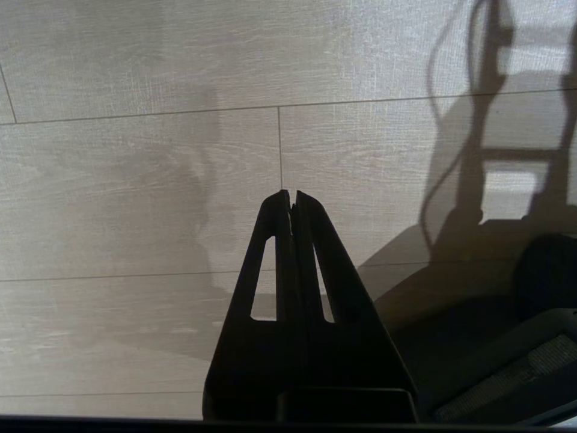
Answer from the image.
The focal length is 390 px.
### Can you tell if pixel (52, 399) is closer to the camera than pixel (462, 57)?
No

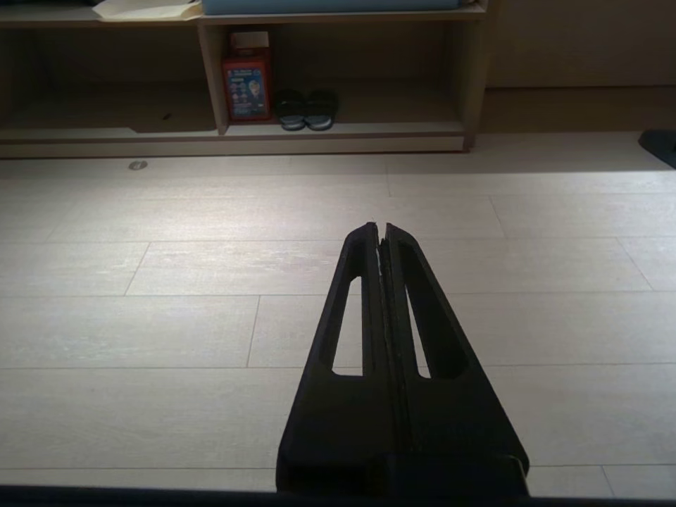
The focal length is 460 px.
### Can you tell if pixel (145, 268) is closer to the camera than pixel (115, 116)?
Yes

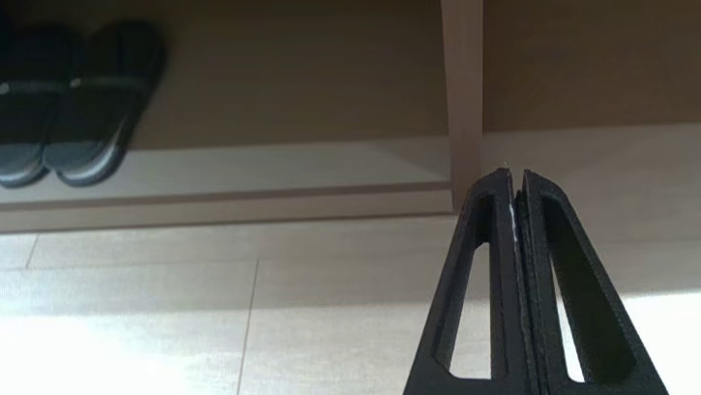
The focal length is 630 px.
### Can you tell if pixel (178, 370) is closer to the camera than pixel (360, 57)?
Yes

